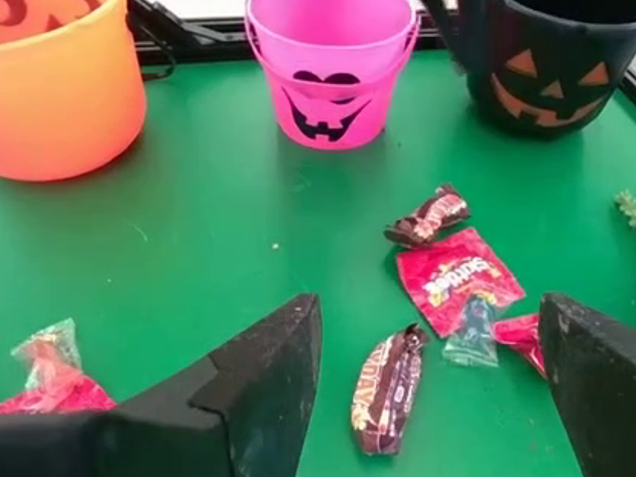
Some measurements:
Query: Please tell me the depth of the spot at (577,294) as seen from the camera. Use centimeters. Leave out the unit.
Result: 36.9
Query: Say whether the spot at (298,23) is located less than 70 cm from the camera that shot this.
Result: Yep
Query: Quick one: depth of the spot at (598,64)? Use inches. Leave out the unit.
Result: 15.9
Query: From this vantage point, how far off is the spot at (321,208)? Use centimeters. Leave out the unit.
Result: 43.3
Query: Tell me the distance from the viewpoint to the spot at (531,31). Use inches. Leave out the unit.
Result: 15.7
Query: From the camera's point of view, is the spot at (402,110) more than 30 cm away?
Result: Yep
